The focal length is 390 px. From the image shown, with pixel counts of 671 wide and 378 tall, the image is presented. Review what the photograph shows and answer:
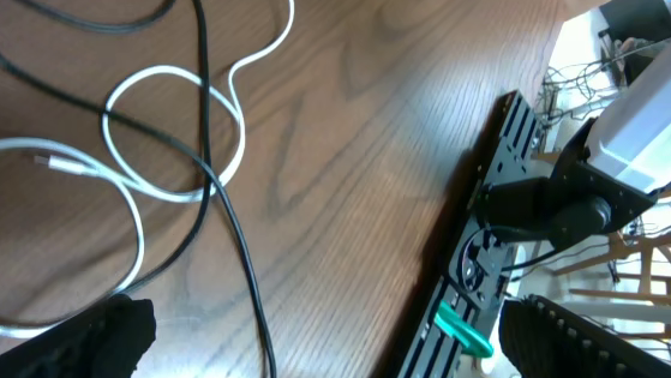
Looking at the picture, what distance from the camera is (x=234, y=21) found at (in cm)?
31.1

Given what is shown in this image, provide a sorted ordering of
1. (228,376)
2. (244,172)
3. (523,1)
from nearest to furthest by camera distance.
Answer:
(228,376), (244,172), (523,1)

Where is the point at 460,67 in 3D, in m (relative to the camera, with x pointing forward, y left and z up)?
(0.490, -0.157, 0.153)

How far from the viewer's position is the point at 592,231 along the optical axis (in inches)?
12.13

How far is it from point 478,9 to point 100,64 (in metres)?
0.49

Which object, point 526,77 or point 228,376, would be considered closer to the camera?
point 228,376

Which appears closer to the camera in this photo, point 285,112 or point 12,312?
point 12,312

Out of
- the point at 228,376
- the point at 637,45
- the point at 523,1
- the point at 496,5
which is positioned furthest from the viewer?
the point at 637,45

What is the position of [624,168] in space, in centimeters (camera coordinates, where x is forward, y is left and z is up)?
(27.7, -20.5, 1.5)

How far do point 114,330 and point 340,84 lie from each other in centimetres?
31.4

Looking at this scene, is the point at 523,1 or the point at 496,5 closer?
the point at 496,5

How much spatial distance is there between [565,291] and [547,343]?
244.4 cm

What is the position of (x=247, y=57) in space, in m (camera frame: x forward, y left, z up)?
(0.313, 0.071, 0.107)

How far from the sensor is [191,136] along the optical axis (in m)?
0.27

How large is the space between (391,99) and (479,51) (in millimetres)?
206

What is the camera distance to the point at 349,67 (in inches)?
14.84

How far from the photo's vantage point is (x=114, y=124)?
24.5 cm

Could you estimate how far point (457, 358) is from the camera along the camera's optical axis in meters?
0.36

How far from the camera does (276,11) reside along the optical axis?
1.111 ft

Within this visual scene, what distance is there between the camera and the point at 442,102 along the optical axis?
1.491 ft

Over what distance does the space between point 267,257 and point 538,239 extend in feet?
0.80

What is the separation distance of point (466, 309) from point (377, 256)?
10.9 centimetres

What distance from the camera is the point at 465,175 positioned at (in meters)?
0.45
